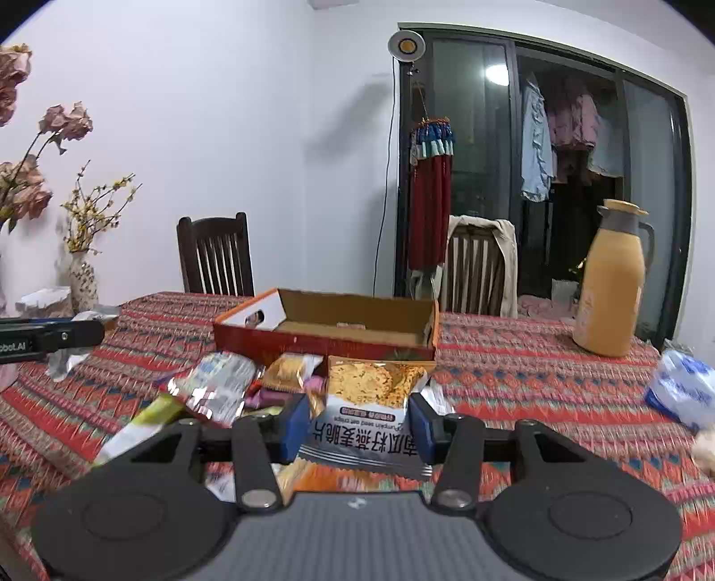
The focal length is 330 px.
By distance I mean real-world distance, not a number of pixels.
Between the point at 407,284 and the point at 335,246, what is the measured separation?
0.555 meters

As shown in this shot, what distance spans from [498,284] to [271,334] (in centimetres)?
146.6

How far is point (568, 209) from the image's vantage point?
2.919m

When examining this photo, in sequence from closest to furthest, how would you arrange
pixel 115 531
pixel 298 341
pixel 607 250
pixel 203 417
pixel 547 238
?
pixel 115 531
pixel 203 417
pixel 298 341
pixel 607 250
pixel 547 238

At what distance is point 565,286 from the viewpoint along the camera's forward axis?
3.240m

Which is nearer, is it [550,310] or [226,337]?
[226,337]

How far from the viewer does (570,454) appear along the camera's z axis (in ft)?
0.220

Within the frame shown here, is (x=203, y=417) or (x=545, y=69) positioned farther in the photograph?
(x=545, y=69)

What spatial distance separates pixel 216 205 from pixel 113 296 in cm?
58.8

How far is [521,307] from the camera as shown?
3.087 meters

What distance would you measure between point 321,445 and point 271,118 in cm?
175.2

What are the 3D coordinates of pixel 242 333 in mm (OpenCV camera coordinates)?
(-169, 16, 464)

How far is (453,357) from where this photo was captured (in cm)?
53.4

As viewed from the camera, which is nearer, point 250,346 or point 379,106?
point 250,346

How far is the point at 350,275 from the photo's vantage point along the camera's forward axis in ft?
6.903

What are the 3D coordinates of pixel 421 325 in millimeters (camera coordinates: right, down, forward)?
(117, 6, 620)

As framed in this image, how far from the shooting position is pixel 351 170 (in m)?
1.897

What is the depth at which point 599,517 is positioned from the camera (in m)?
0.040

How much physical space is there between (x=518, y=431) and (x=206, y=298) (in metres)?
0.903

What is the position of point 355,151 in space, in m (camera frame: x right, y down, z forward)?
(-0.022, -1.058, 1.858)

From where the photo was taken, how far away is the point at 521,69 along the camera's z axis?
1741mm

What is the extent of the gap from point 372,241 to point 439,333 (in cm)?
148.6

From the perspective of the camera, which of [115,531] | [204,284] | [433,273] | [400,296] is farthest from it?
[400,296]
